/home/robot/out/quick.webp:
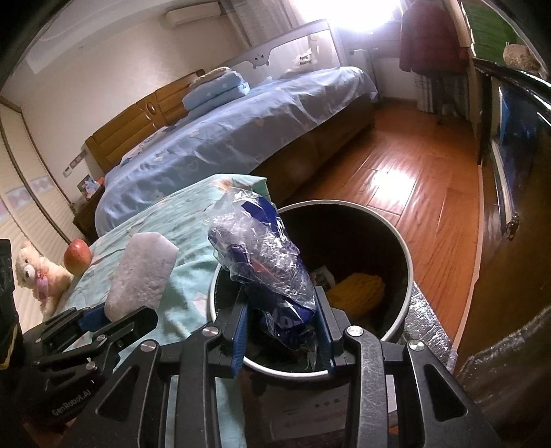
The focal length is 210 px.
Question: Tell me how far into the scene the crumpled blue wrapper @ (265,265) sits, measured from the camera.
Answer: Around 0.106 metres

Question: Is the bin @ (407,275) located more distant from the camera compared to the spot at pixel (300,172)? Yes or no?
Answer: No

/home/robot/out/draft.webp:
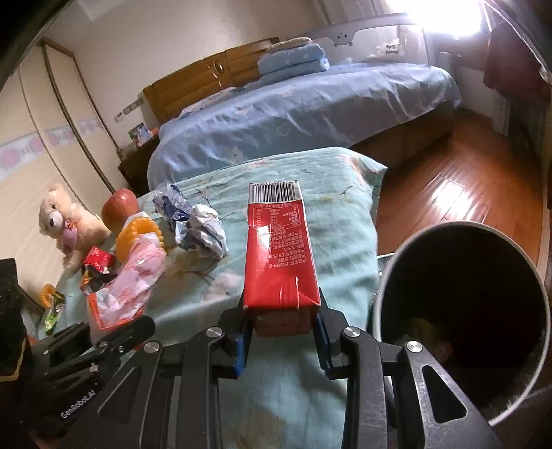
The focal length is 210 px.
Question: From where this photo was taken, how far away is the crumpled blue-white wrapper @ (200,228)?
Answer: Around 0.190 metres

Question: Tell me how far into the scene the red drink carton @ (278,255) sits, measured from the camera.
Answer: Around 0.092 metres

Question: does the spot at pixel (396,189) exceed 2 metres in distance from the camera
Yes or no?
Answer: No

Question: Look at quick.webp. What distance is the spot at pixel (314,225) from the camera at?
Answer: Around 0.271 metres

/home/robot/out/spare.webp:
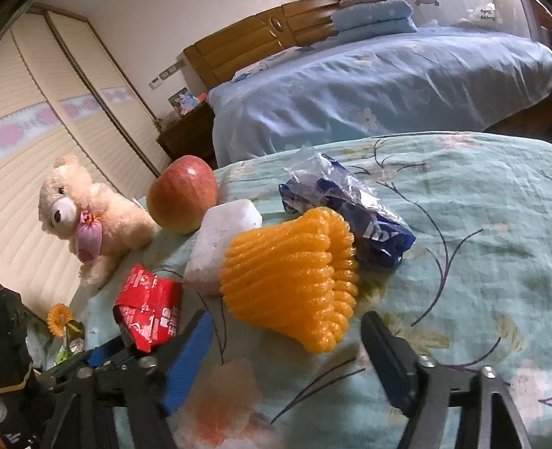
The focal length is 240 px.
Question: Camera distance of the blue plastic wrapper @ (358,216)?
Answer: Around 0.129 metres

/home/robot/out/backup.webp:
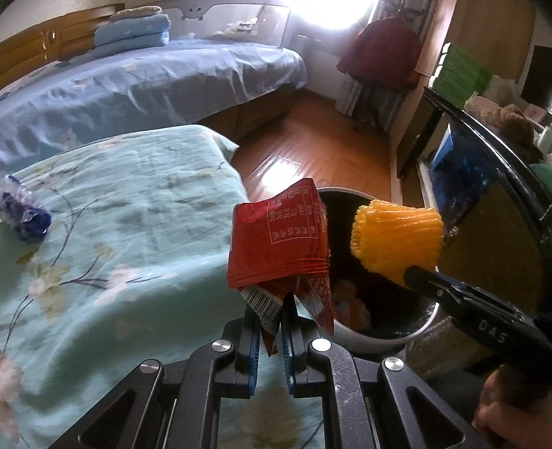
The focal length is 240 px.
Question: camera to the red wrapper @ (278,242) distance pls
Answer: Around 0.098 metres

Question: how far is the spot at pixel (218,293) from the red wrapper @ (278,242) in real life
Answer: Around 0.068 metres

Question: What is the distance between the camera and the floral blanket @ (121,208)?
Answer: Around 0.178 metres

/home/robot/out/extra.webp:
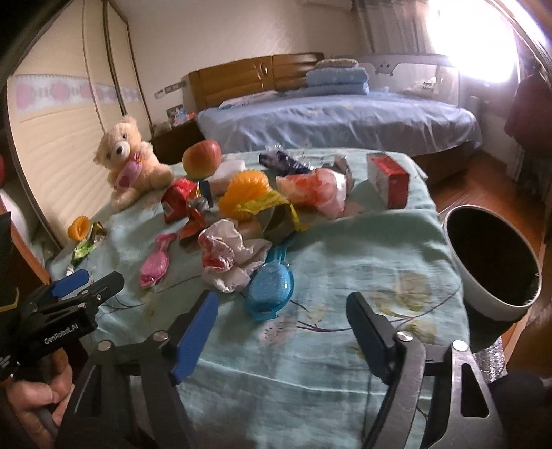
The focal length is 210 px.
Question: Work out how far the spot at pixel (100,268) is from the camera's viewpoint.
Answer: Around 0.260 metres

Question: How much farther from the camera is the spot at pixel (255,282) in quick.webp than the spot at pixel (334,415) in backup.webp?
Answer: 0.057 metres

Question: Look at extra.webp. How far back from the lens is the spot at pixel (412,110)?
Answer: Around 0.691 metres

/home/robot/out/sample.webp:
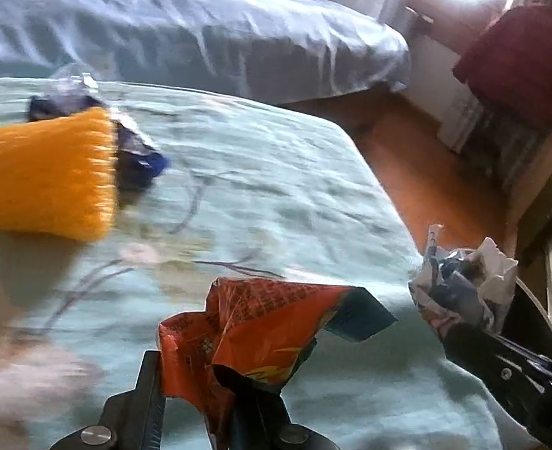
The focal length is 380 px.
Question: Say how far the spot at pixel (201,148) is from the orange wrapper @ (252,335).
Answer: Around 0.213 metres

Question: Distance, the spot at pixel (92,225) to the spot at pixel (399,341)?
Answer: Around 0.172 metres

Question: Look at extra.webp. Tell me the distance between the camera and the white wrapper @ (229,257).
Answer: Around 0.182 metres

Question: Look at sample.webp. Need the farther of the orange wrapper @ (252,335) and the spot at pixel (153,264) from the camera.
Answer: The spot at pixel (153,264)

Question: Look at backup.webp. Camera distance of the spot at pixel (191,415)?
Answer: Around 0.043 metres

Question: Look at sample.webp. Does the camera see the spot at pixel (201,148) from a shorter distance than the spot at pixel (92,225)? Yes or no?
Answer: No

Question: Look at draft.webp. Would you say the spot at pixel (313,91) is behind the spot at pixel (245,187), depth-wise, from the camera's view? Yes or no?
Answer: Yes

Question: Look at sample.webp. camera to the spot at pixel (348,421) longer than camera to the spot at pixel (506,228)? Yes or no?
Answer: No

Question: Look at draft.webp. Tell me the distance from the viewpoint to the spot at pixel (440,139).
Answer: Around 1.018 metres

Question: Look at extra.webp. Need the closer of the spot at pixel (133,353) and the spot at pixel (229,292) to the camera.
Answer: The spot at pixel (133,353)

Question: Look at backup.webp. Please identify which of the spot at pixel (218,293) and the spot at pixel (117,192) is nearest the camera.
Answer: The spot at pixel (218,293)

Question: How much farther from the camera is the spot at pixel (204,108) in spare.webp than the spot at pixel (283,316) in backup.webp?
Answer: 1.640 metres

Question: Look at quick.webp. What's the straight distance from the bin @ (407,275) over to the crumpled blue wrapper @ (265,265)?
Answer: Around 0.125 metres

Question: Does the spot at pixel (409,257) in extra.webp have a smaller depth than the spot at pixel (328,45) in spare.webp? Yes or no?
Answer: Yes

